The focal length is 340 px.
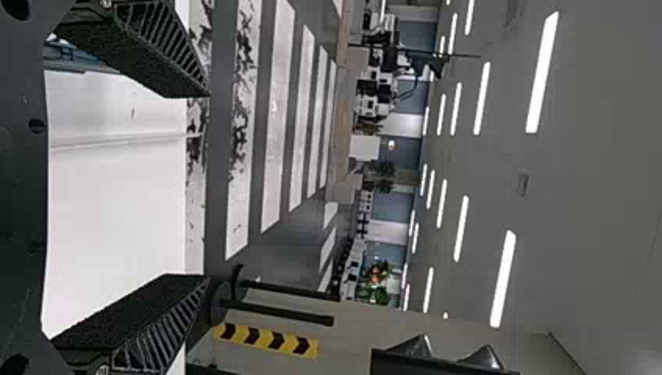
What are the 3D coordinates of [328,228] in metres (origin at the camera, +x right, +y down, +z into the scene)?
(-0.058, 0.970, 7.666)

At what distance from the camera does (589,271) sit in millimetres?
2481

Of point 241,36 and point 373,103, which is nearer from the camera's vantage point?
point 241,36

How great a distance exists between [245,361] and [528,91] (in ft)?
13.603

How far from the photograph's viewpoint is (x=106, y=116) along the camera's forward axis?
1.491ft

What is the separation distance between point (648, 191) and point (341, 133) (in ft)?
18.073

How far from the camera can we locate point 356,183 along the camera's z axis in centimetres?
833.9

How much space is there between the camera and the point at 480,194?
5463mm

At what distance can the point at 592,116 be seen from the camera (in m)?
2.689

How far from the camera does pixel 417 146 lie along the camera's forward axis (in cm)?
1387.1

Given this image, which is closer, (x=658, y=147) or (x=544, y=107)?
(x=658, y=147)

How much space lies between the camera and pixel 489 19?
616.0 cm

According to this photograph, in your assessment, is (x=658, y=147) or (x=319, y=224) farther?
(x=319, y=224)

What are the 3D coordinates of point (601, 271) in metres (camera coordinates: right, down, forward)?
(1.902, 0.599, 2.356)

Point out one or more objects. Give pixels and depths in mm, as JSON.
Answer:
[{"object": "grey ceiling", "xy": [594, 157], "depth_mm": 2593}]

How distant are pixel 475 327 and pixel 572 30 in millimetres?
2907

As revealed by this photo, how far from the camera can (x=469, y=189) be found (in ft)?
20.176

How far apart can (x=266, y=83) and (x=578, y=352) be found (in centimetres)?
326.8
